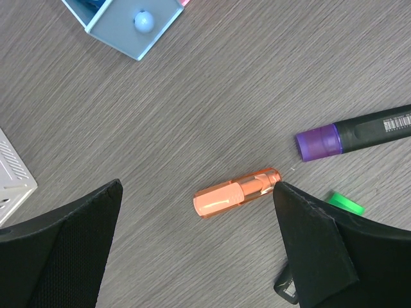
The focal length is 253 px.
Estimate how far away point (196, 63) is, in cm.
25.7
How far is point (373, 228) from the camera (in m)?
0.078
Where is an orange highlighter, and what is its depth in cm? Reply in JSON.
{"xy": [236, 192], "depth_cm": 23.1}
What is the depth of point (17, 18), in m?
0.322
